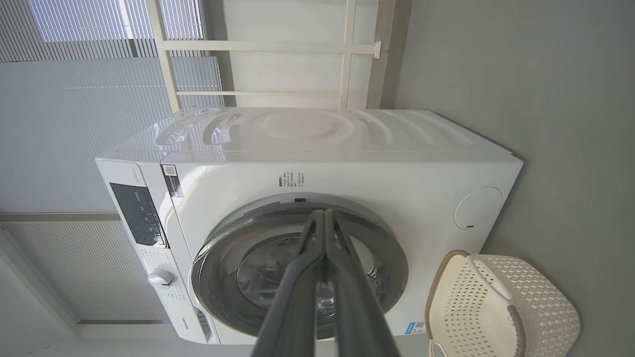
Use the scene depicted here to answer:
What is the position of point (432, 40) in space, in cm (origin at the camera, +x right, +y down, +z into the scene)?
(37.8, -44.2, 77.9)

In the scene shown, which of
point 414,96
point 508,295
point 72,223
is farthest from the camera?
point 72,223

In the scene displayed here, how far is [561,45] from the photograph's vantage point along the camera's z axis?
372 millimetres

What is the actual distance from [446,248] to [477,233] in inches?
2.86

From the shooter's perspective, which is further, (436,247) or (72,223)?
(72,223)

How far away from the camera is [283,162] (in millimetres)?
408

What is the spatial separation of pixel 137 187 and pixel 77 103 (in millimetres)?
1078

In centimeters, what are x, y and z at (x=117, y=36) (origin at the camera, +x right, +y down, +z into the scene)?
(-82.6, -57.7, 96.7)

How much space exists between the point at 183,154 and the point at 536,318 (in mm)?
592

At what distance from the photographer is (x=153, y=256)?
491mm

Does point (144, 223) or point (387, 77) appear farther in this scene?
point (387, 77)

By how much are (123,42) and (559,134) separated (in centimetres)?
143.0

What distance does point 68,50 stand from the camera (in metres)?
0.98

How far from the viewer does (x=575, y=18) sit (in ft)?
1.13

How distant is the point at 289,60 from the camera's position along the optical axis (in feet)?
3.42

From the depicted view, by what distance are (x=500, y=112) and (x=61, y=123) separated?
1712 millimetres

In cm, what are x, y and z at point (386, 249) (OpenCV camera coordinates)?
(13.2, 13.9, 46.1)

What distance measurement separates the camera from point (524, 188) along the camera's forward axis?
1.501 ft

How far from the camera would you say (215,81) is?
105.7 cm

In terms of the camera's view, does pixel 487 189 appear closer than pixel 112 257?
Yes

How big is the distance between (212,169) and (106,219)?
1.42m

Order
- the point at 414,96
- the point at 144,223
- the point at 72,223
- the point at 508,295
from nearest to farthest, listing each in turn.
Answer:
the point at 508,295, the point at 144,223, the point at 414,96, the point at 72,223

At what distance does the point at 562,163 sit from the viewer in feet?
1.26
